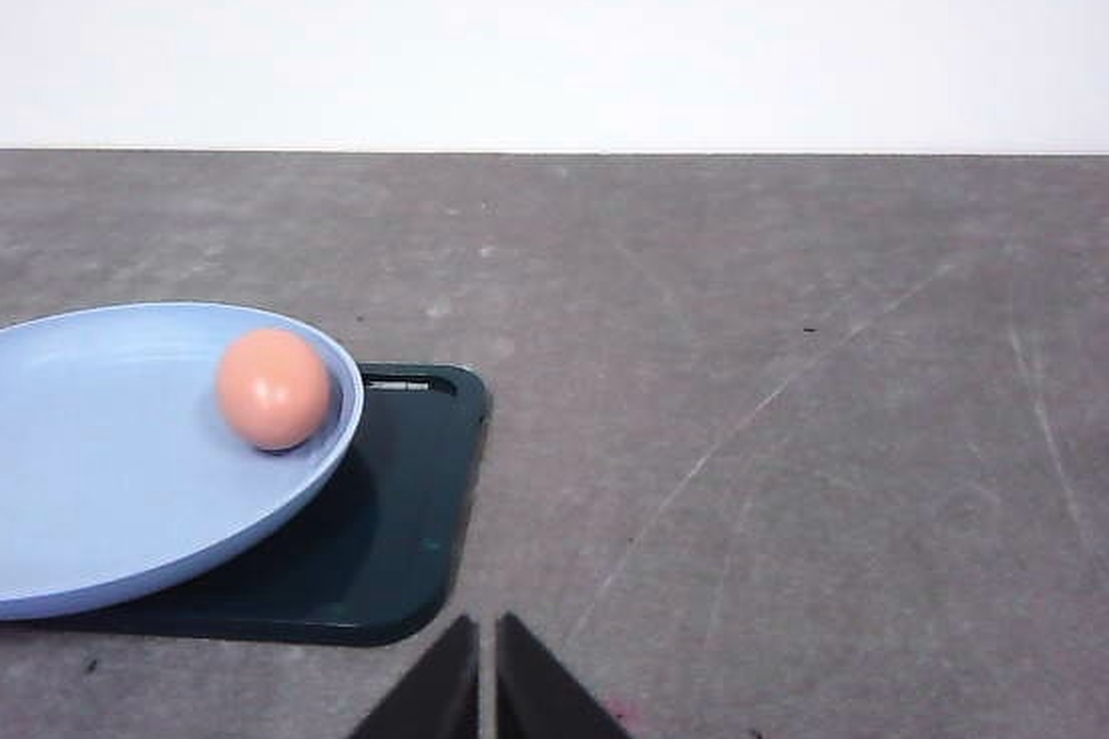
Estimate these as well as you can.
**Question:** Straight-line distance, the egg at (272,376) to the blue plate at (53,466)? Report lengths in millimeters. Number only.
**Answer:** 95

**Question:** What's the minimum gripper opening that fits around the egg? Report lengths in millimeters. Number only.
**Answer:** 47

